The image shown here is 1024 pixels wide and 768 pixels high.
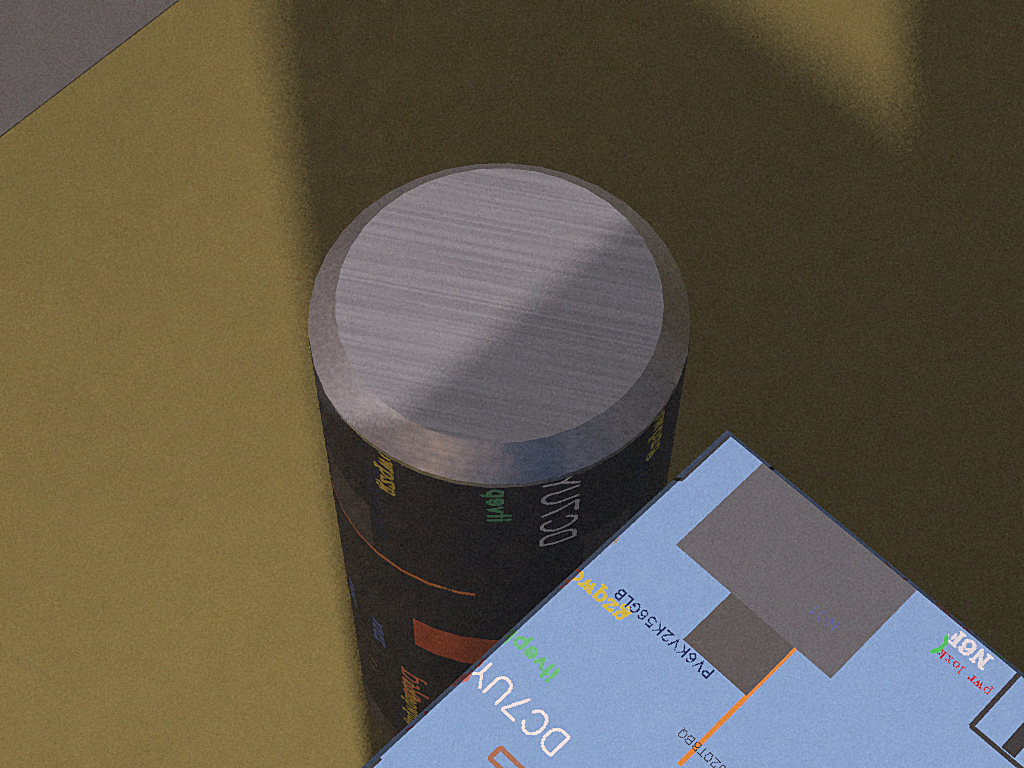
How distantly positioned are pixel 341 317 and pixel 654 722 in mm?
86

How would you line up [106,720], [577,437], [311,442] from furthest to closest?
[311,442] > [106,720] > [577,437]

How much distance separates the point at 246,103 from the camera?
1.460ft

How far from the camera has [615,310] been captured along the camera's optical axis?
256 millimetres

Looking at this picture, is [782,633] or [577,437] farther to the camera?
[577,437]

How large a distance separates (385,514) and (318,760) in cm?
11.2

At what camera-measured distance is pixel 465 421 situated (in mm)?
246

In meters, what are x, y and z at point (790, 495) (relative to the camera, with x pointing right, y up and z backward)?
(0.030, -0.012, -0.205)

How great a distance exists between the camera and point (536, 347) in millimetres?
252

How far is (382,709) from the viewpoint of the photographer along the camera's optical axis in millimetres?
345

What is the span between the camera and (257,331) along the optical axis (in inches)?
16.23

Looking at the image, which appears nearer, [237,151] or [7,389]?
[7,389]

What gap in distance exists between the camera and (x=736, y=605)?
0.198 metres

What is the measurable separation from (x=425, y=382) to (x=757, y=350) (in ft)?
0.571

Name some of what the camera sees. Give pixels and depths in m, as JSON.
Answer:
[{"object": "can", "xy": [487, 406], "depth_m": 0.248}]

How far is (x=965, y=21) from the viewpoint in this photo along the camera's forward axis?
0.460 m

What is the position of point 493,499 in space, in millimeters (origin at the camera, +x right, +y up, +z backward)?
(-2, -15, -250)

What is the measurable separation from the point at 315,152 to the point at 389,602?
17.1 cm
